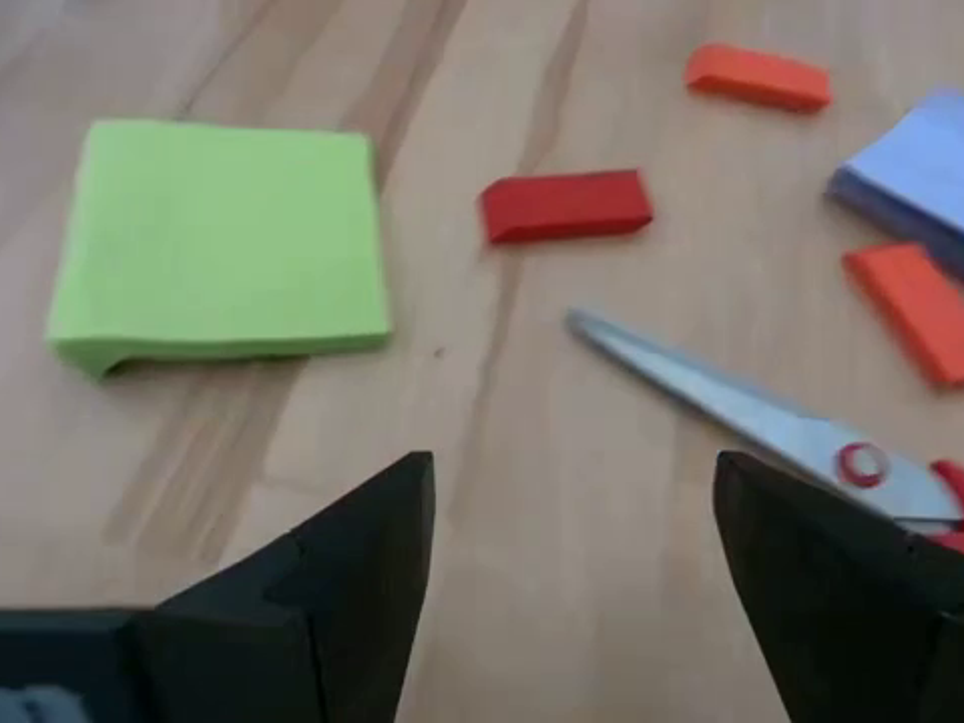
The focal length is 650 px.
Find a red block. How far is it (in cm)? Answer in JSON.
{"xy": [581, 203], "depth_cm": 19.0}
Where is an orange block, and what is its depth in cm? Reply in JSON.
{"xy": [952, 344], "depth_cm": 17.2}
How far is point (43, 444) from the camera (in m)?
0.148
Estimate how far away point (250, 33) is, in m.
0.234
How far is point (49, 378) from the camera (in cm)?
15.7
